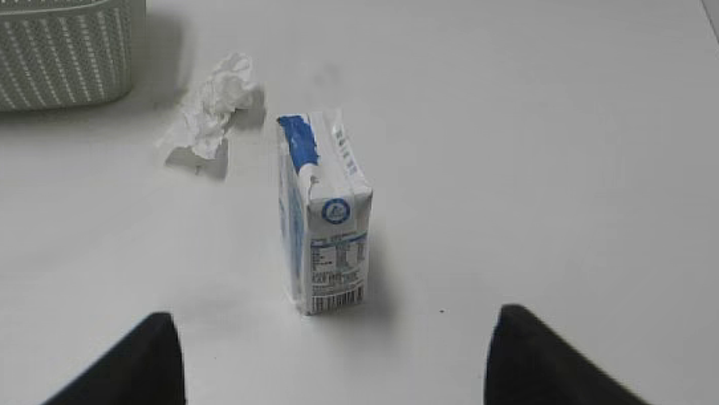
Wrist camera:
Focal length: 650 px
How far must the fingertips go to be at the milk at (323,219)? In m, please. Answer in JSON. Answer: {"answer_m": 0.199}
